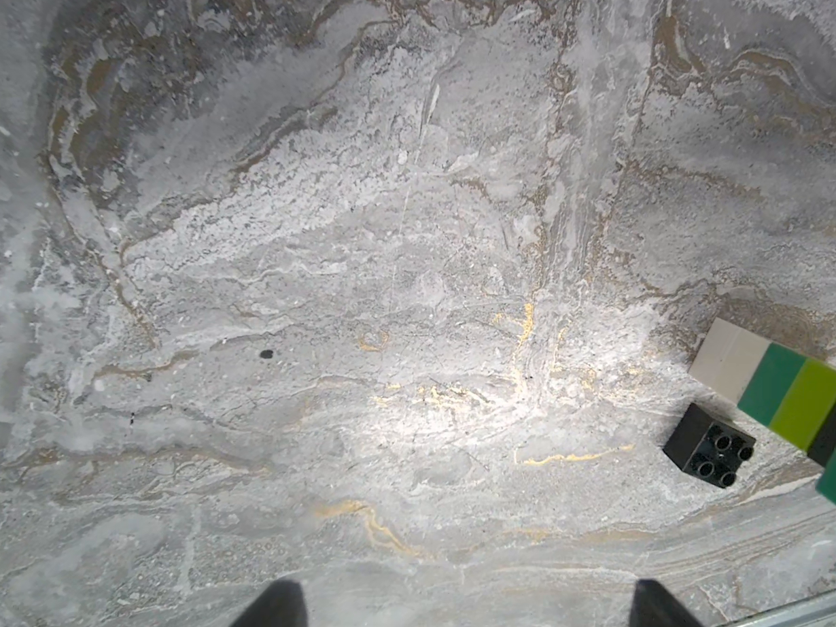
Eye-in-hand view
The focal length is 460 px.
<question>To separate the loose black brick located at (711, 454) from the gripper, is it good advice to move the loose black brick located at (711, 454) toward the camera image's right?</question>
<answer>yes</answer>
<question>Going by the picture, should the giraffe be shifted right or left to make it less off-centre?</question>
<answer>left</answer>
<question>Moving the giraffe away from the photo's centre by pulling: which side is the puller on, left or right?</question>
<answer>right</answer>
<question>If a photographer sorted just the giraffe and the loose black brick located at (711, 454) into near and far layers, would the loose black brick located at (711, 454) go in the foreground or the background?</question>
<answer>the background</answer>
